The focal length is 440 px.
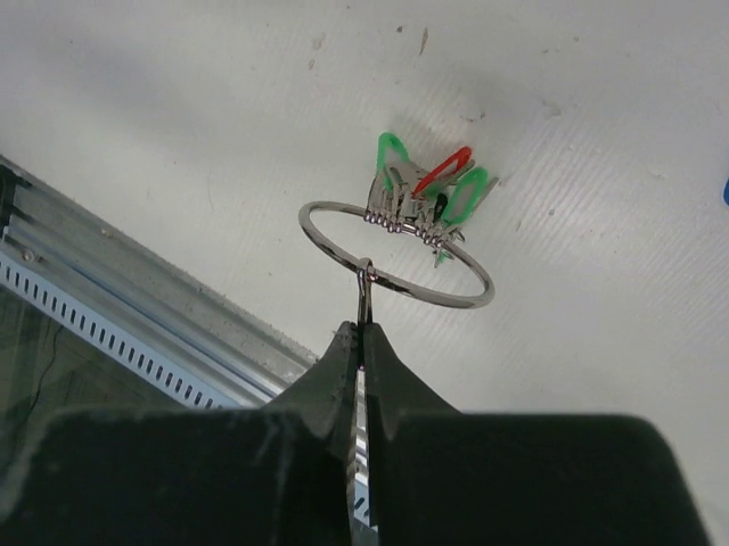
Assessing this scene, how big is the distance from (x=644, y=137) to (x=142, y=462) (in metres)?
0.30

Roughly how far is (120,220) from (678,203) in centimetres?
40.1

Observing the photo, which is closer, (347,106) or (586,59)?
(586,59)

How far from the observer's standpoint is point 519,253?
0.29m

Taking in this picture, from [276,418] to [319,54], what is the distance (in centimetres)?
29.4

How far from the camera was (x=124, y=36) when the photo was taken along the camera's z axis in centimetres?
31.3

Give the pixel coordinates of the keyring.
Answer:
(428, 296)

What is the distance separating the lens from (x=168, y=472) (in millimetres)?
31

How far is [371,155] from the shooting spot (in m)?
0.29

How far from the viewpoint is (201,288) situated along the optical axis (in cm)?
36.6

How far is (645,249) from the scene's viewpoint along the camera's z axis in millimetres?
271

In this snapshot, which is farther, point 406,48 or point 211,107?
point 211,107

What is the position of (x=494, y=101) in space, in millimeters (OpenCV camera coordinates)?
(78, -106, 267)

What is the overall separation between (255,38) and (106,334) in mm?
295

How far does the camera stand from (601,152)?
0.26m

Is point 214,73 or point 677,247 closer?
point 677,247

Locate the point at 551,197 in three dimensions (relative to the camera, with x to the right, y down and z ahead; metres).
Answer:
(0.116, -0.049, 0.275)

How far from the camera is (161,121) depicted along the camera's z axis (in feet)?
1.07
